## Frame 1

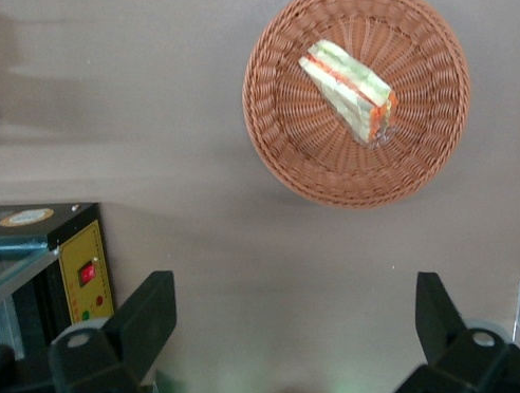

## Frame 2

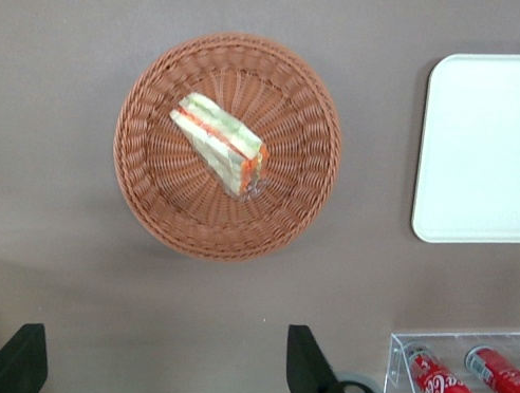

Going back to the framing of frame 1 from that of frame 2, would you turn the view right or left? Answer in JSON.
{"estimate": "left"}
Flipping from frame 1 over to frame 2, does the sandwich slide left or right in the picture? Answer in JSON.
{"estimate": "left"}
